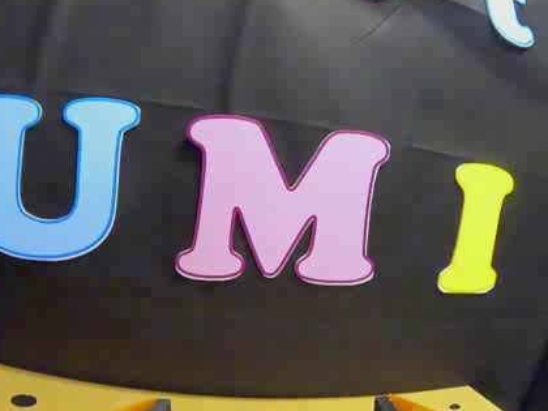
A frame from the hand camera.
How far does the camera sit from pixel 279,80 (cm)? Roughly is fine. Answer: Approximately 71 cm
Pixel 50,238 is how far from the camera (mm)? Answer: Approximately 647 mm
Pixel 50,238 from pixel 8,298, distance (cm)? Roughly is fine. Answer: Approximately 18 cm
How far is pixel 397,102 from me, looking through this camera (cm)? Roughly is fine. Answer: Approximately 76 cm
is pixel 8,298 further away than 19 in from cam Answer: Yes
